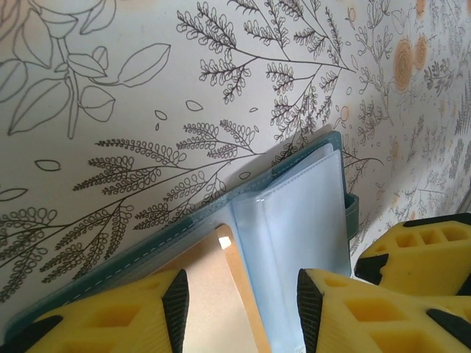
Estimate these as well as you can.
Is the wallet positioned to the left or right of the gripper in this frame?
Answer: right
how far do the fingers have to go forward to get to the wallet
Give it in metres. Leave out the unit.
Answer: 0.036
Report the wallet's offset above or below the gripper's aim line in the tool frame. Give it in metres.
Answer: 0.001 up
